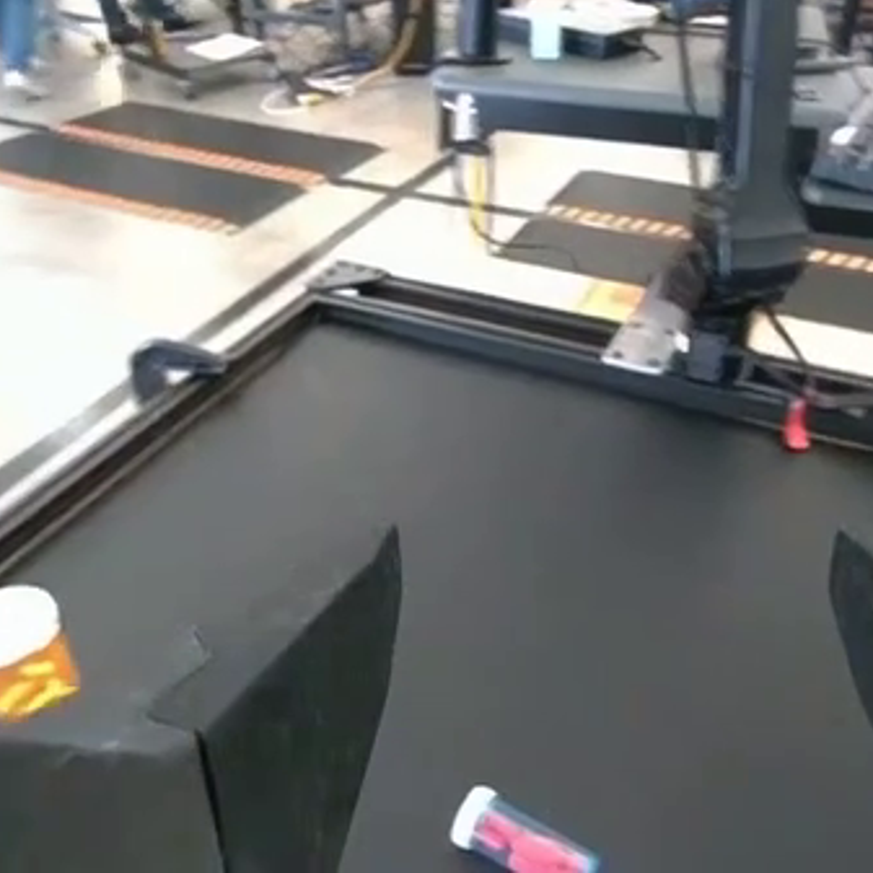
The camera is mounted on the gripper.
[request] Tell me which way, left or right, the TCP should go for the white cap at x=3, y=625.
[reply] left
[request] What's the approach distance from the fingertips to the white cap at x=3, y=625? Round it.
[reply] approximately 24cm
[request] In the camera's picture, would you move the gripper up or down to point at the white cap at x=3, y=625?
[reply] down
